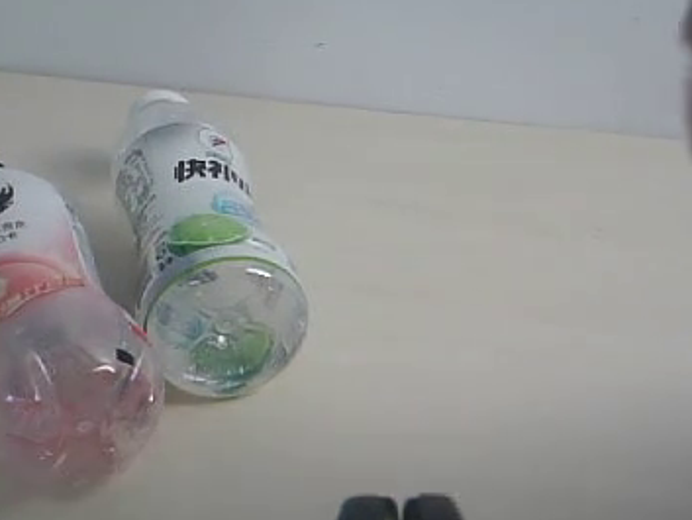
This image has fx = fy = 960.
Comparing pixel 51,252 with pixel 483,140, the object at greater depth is pixel 483,140.
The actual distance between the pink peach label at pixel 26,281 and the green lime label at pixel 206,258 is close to 6.6cm.
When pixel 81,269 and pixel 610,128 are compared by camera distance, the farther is pixel 610,128.
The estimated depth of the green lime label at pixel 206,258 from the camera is 36.9cm.
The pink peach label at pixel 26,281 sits 36.7cm from the camera.
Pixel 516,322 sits 48.0cm from the camera.
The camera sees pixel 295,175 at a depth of 61.0cm.
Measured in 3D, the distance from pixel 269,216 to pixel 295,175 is 5.6cm.
